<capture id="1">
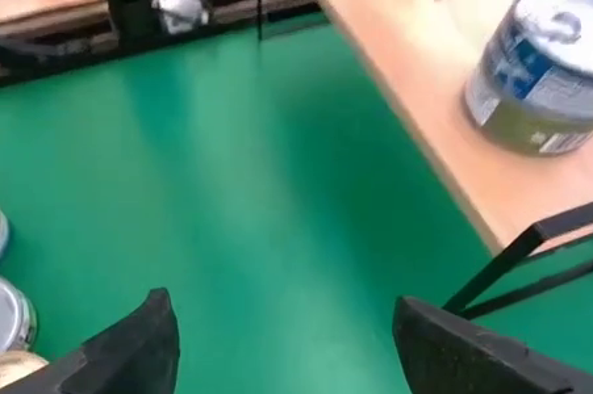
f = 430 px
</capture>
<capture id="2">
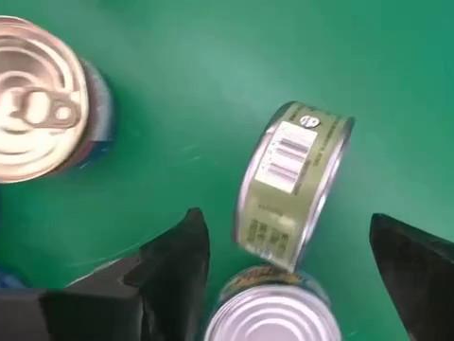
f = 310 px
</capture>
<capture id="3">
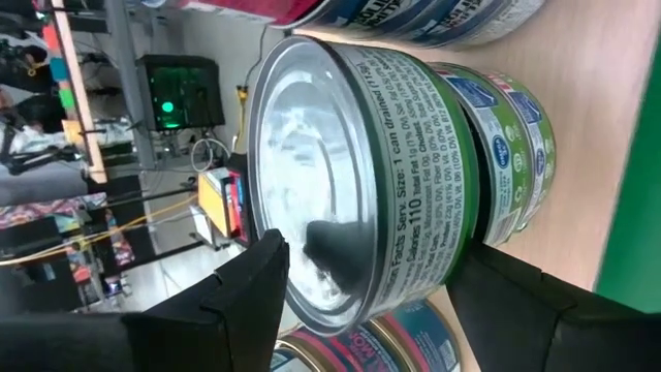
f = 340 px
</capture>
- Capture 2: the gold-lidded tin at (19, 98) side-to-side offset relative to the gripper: Left: 0.14 metres
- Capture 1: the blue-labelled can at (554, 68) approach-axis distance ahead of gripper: 0.14 metres
